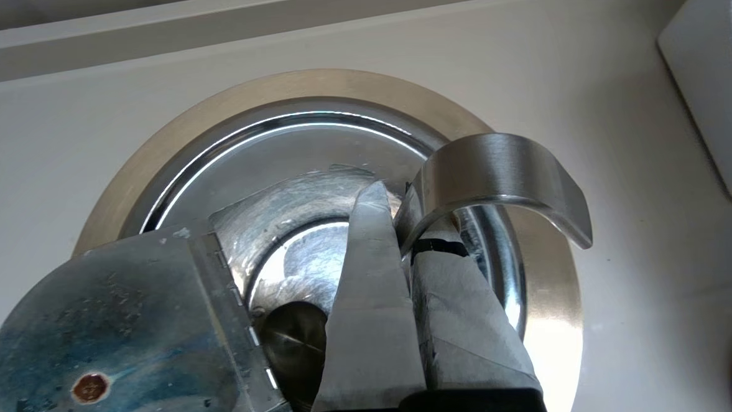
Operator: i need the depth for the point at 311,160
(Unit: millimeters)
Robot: 261
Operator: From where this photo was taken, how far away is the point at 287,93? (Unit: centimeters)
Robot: 27.5
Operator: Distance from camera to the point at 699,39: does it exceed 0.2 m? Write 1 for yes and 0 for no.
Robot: 1
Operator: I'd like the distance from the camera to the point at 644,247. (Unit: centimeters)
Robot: 24.7
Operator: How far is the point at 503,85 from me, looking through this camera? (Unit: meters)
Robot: 0.284
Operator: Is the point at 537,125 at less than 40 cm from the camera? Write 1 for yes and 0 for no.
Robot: 1
